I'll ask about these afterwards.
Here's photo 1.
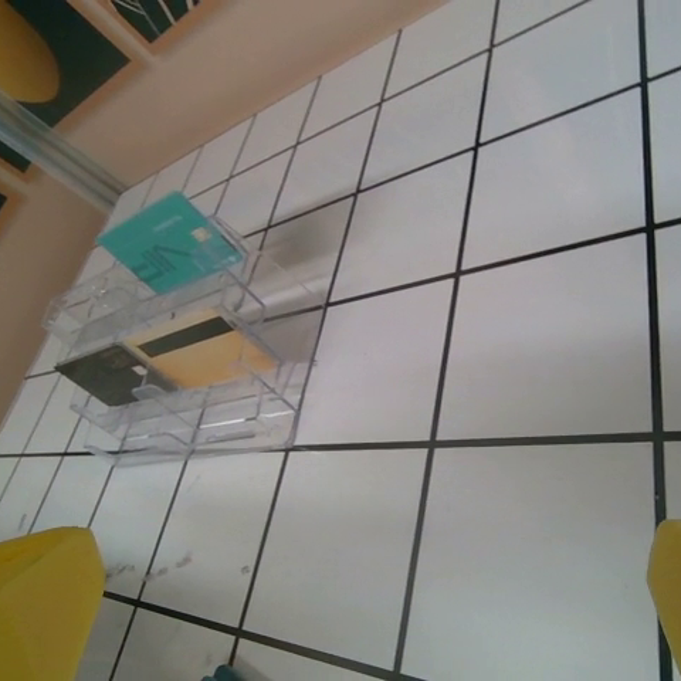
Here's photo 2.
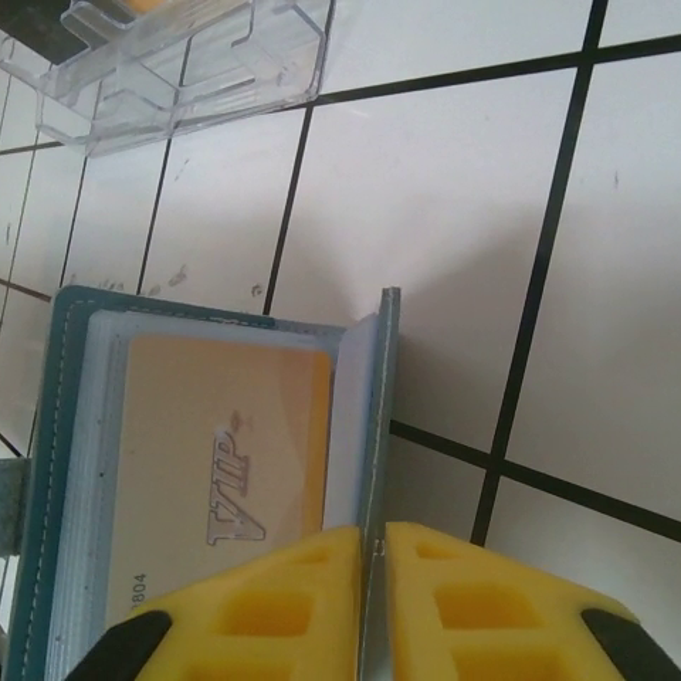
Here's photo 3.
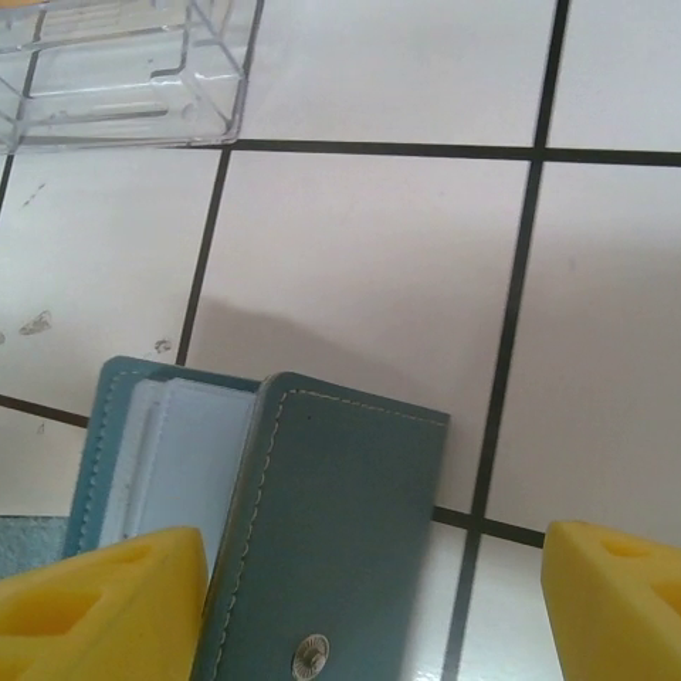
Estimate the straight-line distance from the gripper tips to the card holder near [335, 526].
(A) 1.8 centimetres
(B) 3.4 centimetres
(A) 1.8 centimetres
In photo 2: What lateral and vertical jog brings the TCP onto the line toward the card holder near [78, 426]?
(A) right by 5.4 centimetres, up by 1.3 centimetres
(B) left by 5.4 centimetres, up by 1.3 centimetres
(B) left by 5.4 centimetres, up by 1.3 centimetres
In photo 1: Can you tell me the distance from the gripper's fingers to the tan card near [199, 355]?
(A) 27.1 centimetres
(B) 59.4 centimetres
(A) 27.1 centimetres
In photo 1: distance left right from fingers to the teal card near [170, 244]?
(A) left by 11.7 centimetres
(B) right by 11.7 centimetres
(A) left by 11.7 centimetres
